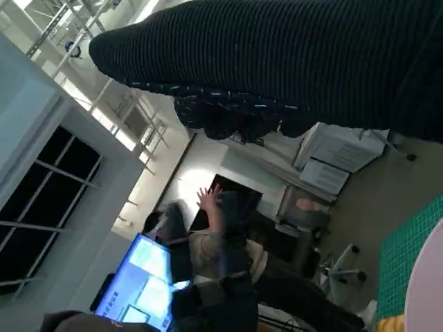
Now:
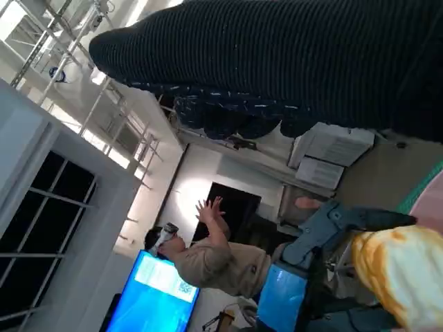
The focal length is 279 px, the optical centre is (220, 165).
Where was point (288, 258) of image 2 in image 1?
moved
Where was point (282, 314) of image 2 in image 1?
moved
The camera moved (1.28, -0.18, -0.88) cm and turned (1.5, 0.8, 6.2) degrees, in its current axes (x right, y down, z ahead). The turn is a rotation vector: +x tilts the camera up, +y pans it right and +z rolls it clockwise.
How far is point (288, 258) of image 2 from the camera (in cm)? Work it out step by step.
Match in image 1: it moved, so can't triangulate
Estimated depth ≈ 20.4 cm
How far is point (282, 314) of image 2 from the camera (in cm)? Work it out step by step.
Match in image 1: it moved, so can't triangulate
Estimated depth ≈ 19.3 cm
